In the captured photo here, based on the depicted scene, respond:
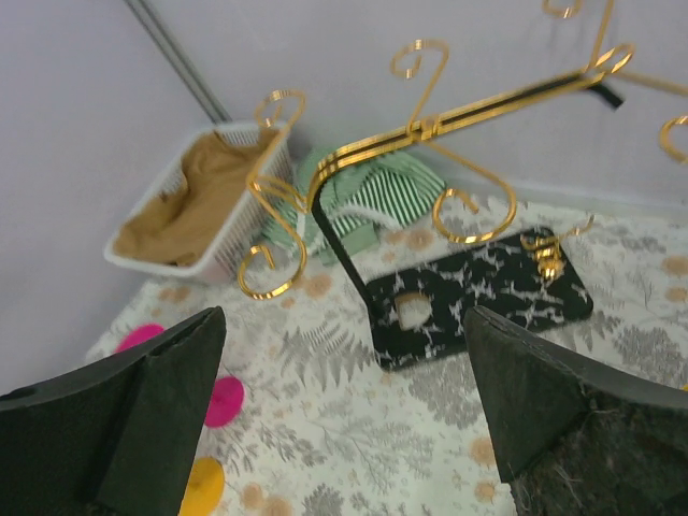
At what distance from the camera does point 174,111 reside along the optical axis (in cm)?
83.9

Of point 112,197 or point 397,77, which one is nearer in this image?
point 397,77

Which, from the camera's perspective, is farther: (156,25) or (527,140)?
(156,25)

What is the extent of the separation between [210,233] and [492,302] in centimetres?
47.9

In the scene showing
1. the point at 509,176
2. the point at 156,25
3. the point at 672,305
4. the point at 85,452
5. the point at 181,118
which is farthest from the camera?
the point at 181,118

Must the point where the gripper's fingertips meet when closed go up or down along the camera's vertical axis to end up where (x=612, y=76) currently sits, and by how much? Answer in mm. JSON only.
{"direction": "up", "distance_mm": 217}

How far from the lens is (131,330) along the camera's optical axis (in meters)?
0.757

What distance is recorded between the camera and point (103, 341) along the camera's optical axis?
2.520 feet

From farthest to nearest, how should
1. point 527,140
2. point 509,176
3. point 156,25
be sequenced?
point 156,25 → point 509,176 → point 527,140

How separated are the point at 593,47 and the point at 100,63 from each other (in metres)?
0.743

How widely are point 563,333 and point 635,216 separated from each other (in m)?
0.195

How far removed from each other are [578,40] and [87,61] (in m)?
0.733

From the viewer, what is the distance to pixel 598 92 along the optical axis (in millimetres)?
332

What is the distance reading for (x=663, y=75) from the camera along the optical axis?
41.9 cm

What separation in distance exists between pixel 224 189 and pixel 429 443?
1.930ft

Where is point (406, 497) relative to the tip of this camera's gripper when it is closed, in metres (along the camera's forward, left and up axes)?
(0.296, -0.064, -0.231)

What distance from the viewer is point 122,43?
2.397ft

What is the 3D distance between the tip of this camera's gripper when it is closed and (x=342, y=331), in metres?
0.453

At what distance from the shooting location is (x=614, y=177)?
0.545m

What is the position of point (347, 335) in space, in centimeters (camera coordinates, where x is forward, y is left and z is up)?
(58.8, 0.0, -10.2)

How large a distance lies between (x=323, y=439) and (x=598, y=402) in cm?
48.9

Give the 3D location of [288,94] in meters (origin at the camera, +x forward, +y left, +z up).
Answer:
(0.721, 0.102, 0.290)

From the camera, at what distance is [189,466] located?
0.117 m

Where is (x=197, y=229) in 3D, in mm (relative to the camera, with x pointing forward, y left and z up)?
(759, 272, 60)

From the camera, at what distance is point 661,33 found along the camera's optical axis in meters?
0.390

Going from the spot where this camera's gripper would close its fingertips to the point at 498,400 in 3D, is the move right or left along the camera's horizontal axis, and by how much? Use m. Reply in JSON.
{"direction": "right", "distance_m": 0.043}

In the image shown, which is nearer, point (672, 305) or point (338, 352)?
point (672, 305)
